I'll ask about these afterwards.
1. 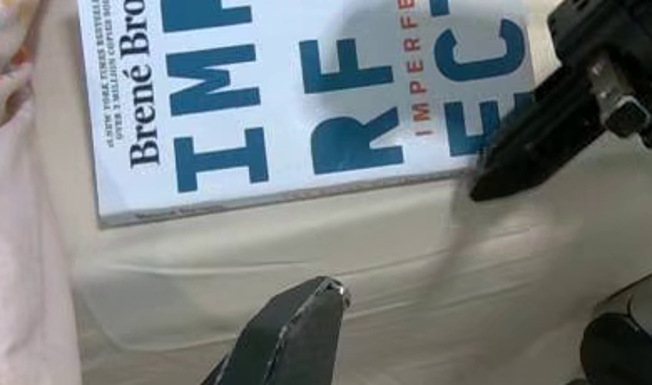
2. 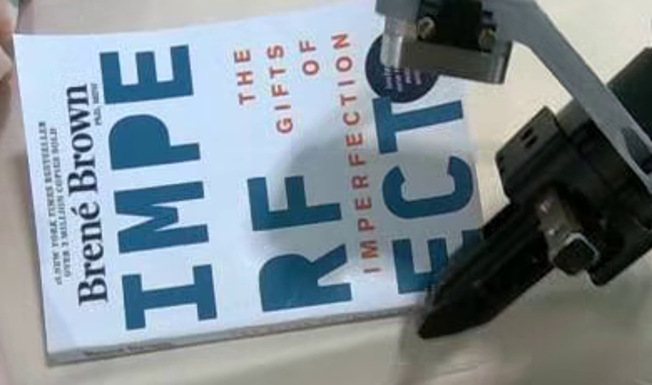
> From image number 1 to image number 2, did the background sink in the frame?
yes
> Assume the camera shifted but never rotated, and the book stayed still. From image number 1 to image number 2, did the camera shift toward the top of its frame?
yes
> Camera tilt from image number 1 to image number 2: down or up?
up
